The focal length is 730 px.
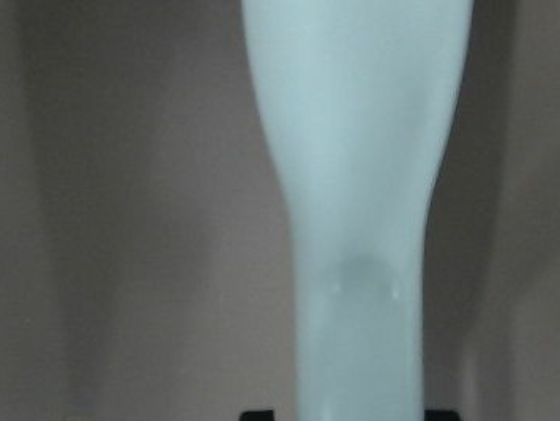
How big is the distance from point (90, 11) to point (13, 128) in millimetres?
37

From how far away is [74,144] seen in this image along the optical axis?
18.8 centimetres

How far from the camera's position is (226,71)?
178 millimetres

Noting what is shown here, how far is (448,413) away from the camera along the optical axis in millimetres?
154

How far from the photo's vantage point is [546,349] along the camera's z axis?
8.05 inches

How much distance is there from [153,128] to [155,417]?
9.0 centimetres

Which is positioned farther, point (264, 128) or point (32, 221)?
point (32, 221)

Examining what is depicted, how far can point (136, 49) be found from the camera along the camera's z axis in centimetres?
17.7

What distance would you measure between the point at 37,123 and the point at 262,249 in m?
0.066

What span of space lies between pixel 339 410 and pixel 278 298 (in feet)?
0.237

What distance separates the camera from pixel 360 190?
126mm

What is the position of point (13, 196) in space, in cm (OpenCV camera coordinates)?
(-7.0, -0.4, 19.5)

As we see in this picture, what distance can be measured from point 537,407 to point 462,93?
0.321ft

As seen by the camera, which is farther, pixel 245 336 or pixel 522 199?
pixel 245 336

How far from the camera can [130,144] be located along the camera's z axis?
187mm

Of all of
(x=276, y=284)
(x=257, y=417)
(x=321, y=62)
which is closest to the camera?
(x=321, y=62)

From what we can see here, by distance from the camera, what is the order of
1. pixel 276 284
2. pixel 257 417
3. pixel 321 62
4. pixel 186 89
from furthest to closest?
1. pixel 276 284
2. pixel 186 89
3. pixel 257 417
4. pixel 321 62

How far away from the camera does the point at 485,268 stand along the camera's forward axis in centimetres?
19.6

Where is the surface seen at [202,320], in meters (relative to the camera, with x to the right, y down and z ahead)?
(-0.022, 0.031, 0.206)

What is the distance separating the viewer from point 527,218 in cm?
18.9

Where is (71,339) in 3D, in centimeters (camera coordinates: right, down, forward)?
(-5.9, 3.7, 21.1)

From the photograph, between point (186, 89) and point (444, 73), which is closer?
point (444, 73)
